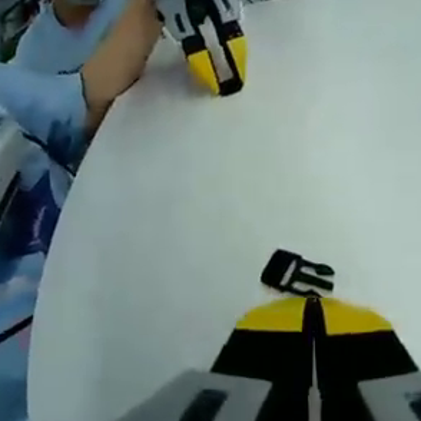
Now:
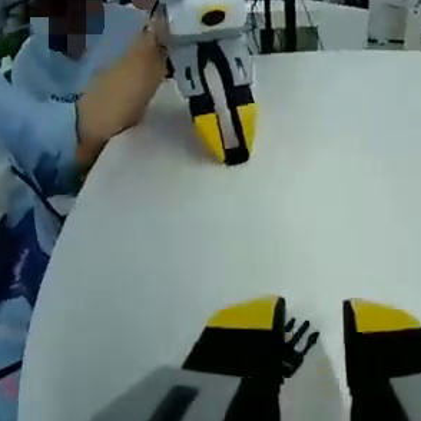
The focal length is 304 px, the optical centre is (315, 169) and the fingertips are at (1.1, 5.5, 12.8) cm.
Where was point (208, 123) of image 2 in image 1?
[201, 60]
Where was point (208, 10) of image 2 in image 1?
out of view
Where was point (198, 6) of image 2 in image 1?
out of view
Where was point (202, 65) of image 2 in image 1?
[191, 10]
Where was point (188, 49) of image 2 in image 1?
out of view
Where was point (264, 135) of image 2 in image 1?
[258, 66]
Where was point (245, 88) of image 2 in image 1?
[234, 23]
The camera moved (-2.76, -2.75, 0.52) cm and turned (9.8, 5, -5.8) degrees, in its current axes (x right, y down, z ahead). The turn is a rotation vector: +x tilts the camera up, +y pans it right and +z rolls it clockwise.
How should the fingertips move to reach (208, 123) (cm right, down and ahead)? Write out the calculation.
In image 1: (201, 60)
Lens distortion: too large to triangulate
Estimated depth ≈ 26.1 cm
Right of the camera ≈ -9.7 cm
Down from the camera ≈ -4.1 cm
From the fingertips = (right, down, depth) − fingertips = (-9.7, -4.1, 26.1) − (1.1, 5.5, 12.8) = (-10.8, -9.6, 13.3) cm
Between the fingers? no
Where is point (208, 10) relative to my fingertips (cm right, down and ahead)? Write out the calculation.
In image 1: out of view, so can't triangulate
Estimated depth ≈ 22.5 cm
Right of the camera ≈ -9.3 cm
Down from the camera ≈ -13.7 cm
From the fingertips = (right, down, depth) − fingertips = (-9.3, -13.7, 22.5) − (1.1, 5.5, 12.8) = (-10.4, -19.2, 9.7) cm
Between the fingers? no
